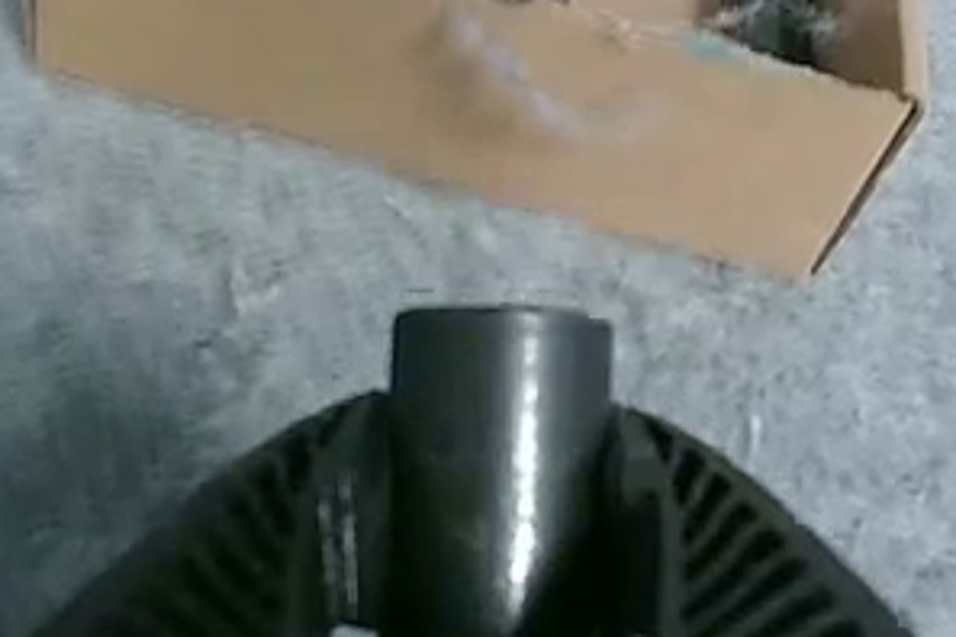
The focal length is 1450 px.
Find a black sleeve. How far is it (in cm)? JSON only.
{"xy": [494, 503], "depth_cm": 11.8}
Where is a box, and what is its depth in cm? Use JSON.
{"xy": [249, 40], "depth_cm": 24.4}
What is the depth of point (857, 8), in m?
0.281
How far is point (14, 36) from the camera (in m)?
0.263
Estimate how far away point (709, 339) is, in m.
0.261
